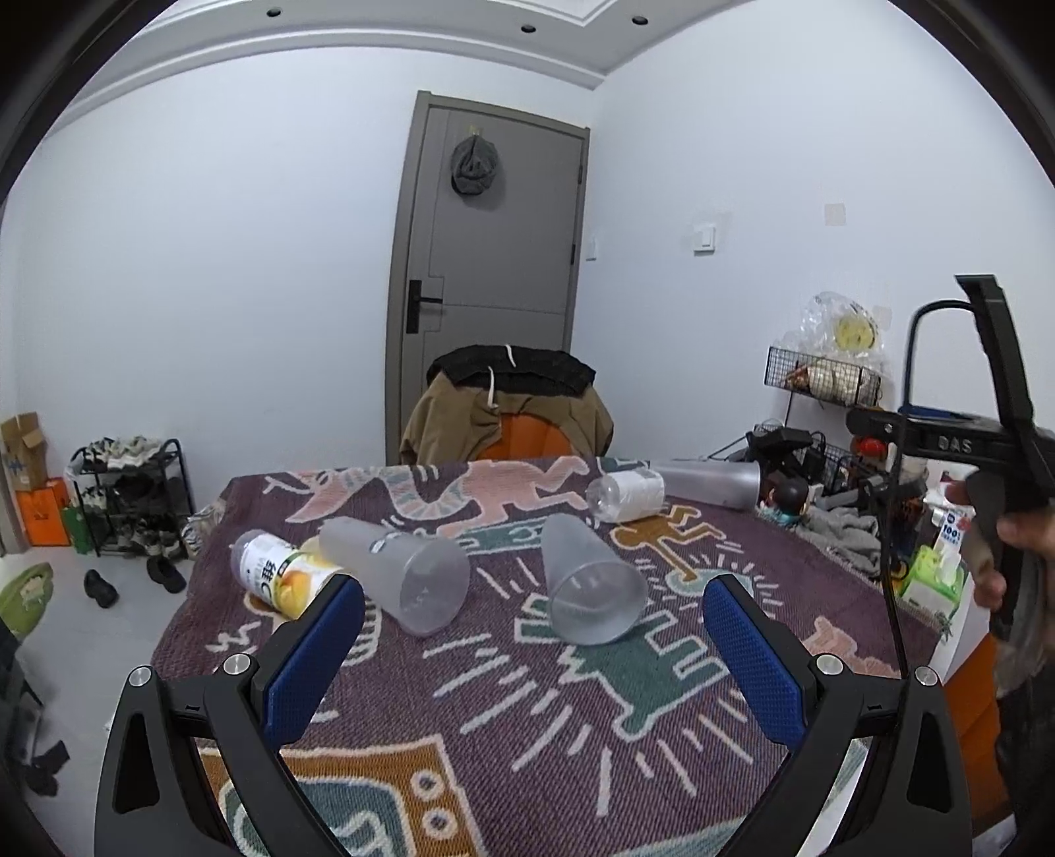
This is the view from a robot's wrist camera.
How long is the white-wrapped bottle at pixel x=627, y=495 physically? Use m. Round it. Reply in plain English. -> I'd put the white-wrapped bottle at pixel x=627, y=495 at 0.11 m.
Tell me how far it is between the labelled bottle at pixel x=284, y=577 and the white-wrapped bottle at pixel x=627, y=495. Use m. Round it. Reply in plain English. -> That's roughly 0.41 m.
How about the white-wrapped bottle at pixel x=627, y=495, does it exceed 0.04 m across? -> Yes.
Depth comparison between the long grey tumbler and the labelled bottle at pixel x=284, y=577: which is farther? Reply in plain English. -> I think the long grey tumbler.
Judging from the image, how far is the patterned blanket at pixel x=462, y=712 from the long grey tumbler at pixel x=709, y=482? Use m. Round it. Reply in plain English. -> My estimate is 0.51 m.
